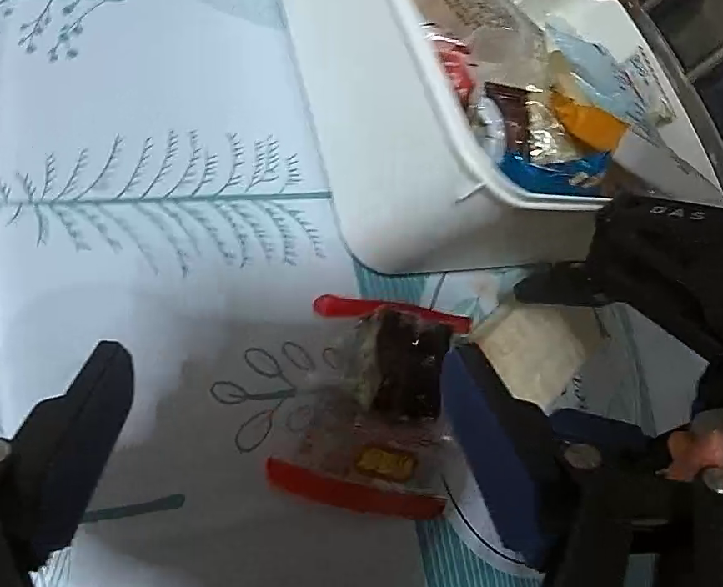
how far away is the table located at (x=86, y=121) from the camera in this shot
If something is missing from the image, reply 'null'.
172 mm
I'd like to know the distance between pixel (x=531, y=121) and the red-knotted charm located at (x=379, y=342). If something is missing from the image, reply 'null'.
null
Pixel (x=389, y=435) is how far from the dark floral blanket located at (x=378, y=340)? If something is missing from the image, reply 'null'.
null
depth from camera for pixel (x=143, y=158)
182 mm
